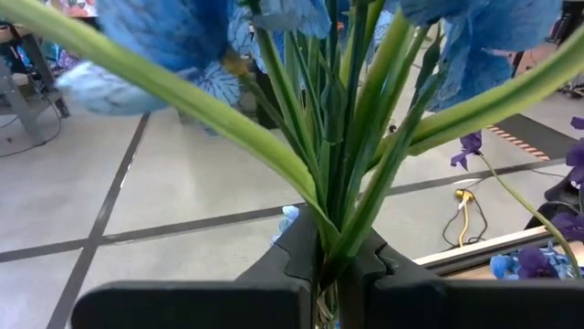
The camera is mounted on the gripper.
Depth reading at the point at [154, 213]? A rough figure will do.
1.7 m
Please report the distance between the lens and the point at [562, 143]. A rough figure will do.
2.4 m
How far back from the lens is the point at [105, 166]? A rough figure will do.
2.1 m
What distance separates the point at [46, 287] from the camera? A rough figure will do.
1.3 m
